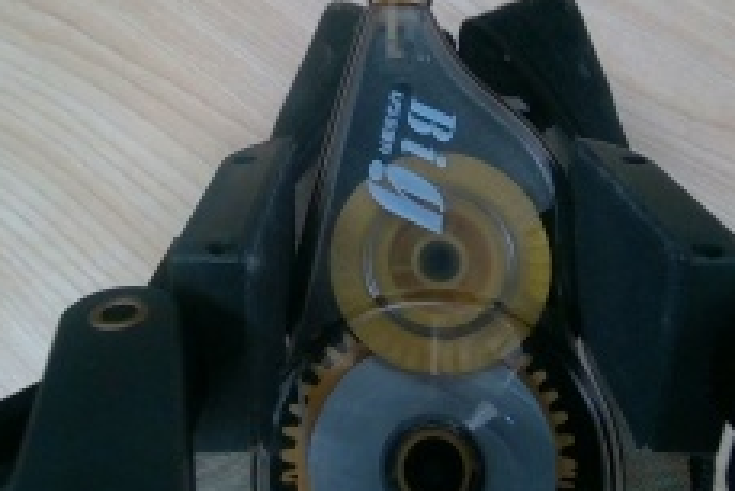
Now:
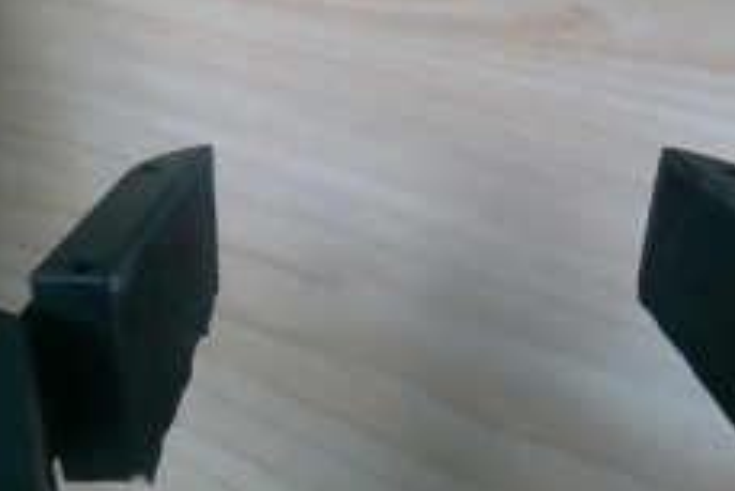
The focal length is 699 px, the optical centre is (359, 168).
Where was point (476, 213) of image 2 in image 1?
out of view
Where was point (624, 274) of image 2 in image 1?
out of view
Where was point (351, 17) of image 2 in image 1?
out of view
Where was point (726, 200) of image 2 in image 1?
on the gripper
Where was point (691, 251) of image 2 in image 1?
on the gripper
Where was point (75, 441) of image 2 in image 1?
on the gripper
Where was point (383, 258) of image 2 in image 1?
out of view
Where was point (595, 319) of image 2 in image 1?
out of view
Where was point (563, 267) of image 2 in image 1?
out of view
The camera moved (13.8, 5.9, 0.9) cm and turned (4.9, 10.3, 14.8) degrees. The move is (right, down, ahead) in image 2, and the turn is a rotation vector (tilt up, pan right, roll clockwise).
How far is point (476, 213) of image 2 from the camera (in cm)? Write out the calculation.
Match in image 1: out of view, so can't triangulate
Depth by eye ≈ 16.9 cm
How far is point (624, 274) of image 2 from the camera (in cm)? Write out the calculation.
Match in image 1: out of view, so can't triangulate
Depth by eye ≈ 16.0 cm
